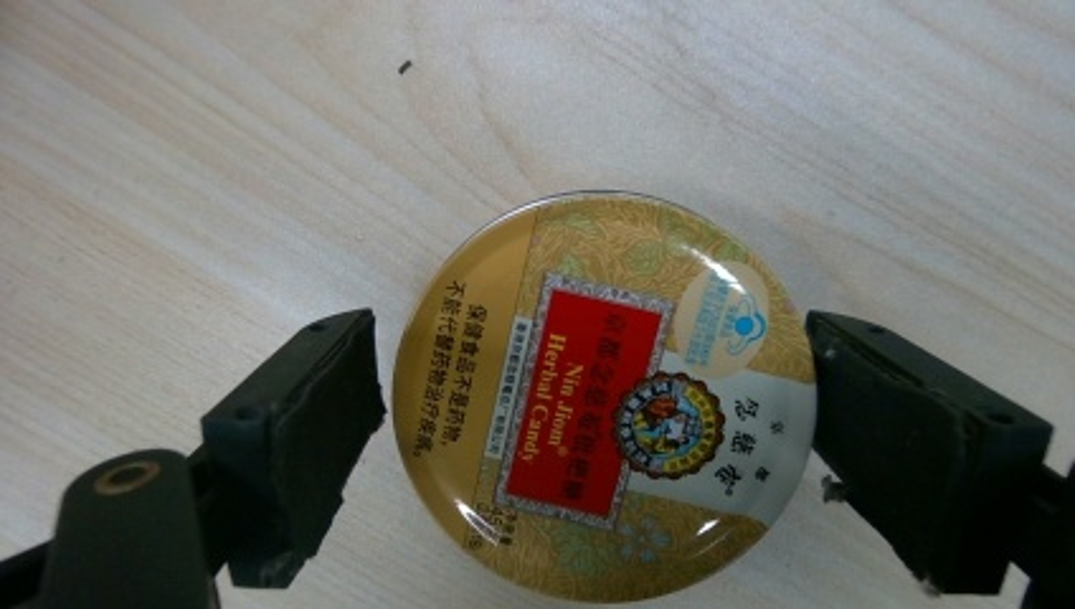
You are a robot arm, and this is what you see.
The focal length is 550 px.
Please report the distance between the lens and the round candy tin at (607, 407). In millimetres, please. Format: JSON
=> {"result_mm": 90}
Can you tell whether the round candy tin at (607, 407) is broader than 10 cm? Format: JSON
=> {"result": false}
